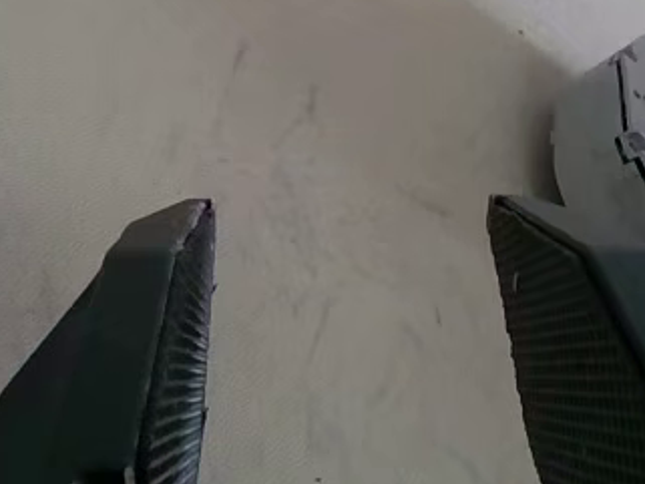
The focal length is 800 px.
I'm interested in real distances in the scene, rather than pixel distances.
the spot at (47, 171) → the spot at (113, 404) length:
108 mm
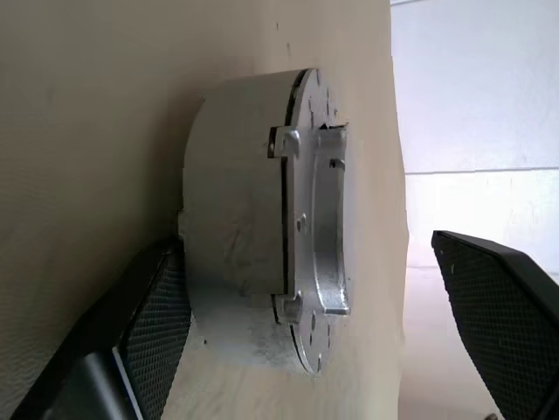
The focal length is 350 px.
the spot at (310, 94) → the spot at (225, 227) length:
41 mm
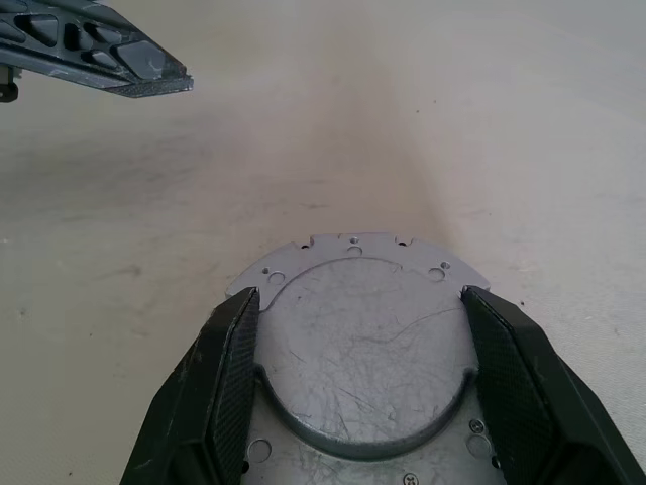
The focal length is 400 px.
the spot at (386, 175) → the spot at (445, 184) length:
24 mm
